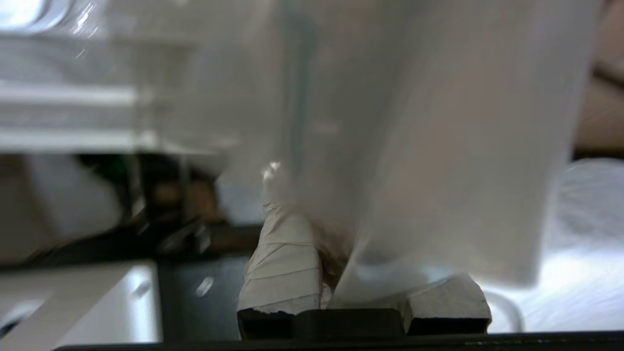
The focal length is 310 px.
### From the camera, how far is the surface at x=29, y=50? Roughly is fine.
Depth: 0.35 metres.

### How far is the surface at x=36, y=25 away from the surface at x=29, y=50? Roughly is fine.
About 0.03 metres apart.

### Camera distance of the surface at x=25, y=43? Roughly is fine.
About 0.35 metres from the camera.

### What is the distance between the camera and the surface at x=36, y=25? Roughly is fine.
That's 0.35 metres.

